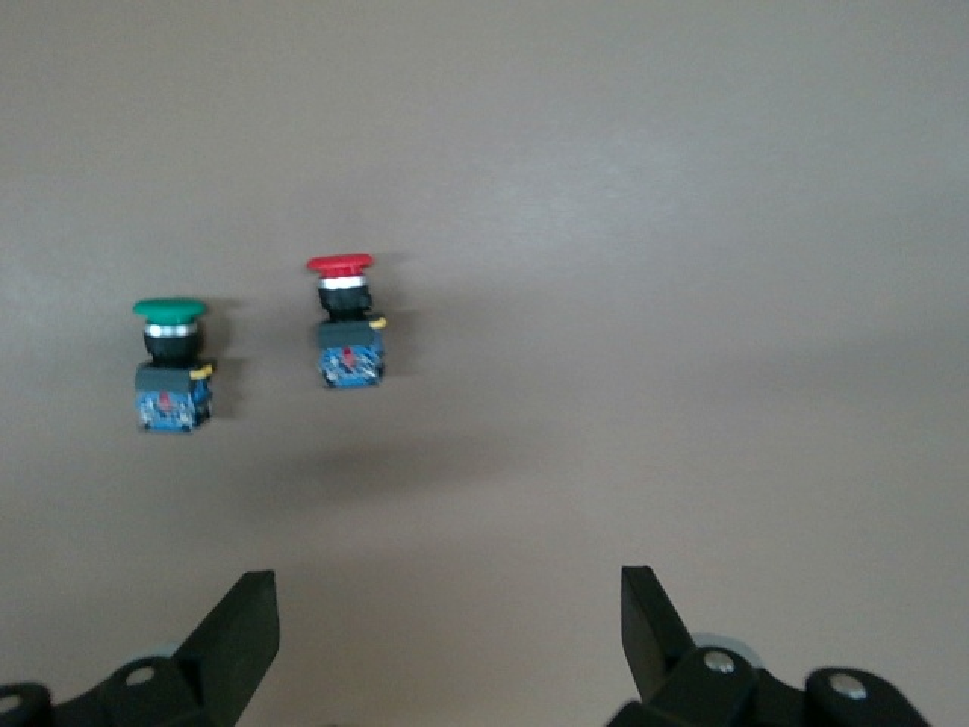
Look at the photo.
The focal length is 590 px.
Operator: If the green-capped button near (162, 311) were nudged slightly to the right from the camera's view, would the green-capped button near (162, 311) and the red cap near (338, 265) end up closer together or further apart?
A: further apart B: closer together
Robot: B
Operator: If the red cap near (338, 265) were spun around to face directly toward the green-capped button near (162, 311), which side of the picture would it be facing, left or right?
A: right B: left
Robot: B
